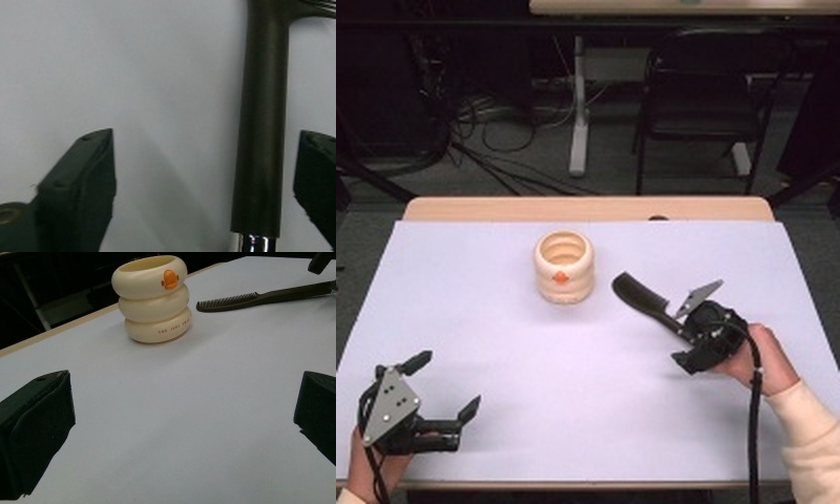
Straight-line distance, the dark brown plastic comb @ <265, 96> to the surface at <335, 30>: 2.4 in.
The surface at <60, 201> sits 2.5 in from the camera.
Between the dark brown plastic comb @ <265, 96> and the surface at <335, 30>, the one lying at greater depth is the surface at <335, 30>.
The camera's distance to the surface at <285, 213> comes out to 5.4 in.
